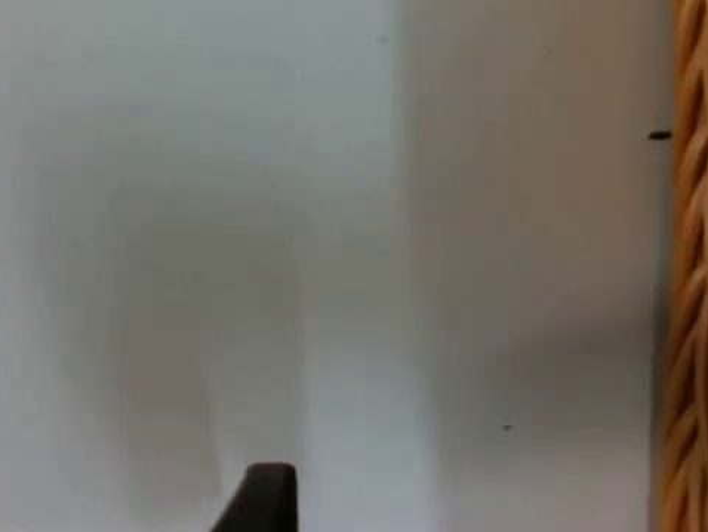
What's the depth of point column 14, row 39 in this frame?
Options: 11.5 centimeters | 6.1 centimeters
11.5 centimeters
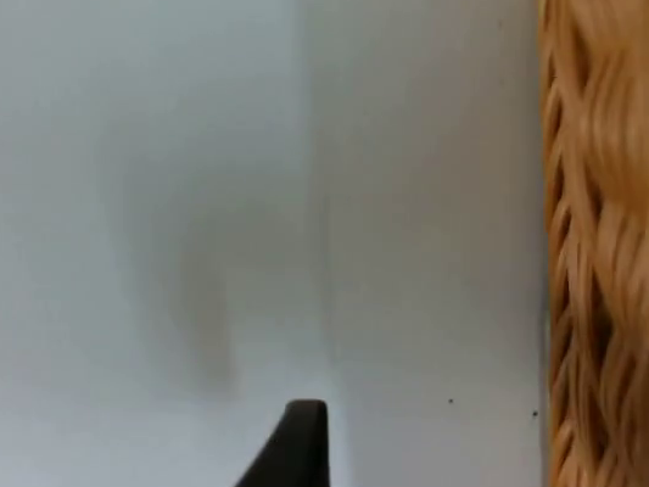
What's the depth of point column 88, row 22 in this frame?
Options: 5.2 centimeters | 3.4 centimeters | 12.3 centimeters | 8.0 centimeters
12.3 centimeters
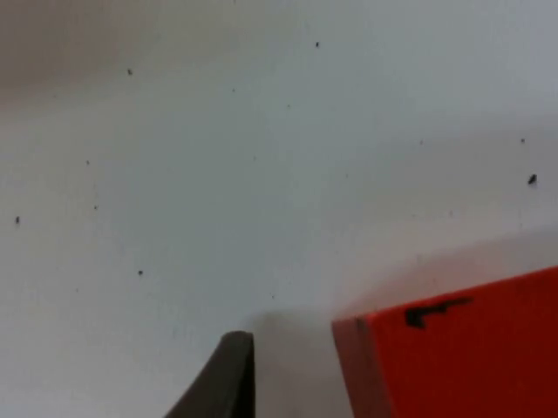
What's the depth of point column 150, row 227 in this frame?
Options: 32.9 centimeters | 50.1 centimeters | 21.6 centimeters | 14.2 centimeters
14.2 centimeters
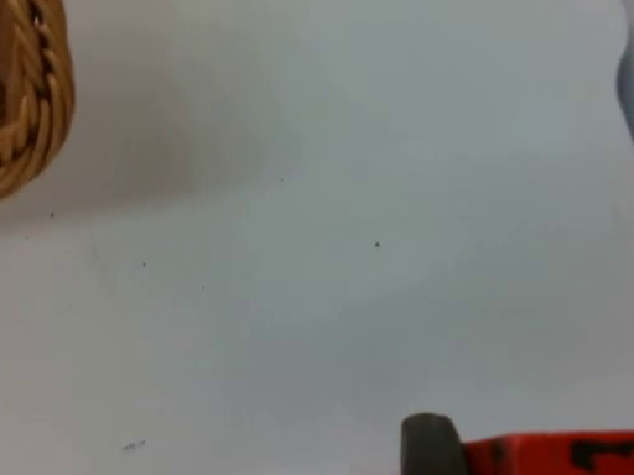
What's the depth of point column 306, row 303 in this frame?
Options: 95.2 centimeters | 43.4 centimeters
43.4 centimeters
